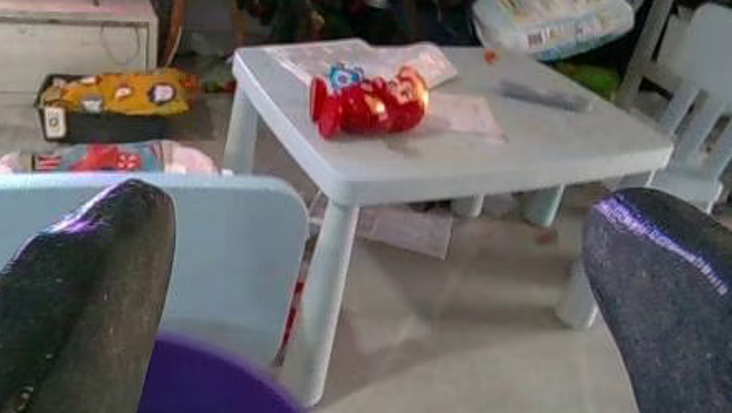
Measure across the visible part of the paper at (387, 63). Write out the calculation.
Real size ≈ 34.9 cm
Edge pixels: (277, 60), (452, 65)
Size in the image = √((452 - 277)² + (65 - 60)²) = 175 px
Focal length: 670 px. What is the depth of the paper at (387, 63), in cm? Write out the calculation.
Distance from the camera = focal length × real size / size in the image = 670 × 34.9 / 175 = 133.6 cm
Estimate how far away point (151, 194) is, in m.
0.10
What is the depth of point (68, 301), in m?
0.07
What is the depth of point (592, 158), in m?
1.14
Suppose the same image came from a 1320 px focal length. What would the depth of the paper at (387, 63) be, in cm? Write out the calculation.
Distance from the camera = focal length × real size / size in the image = 1320 × 34.9 / 175 = 263.2 cm
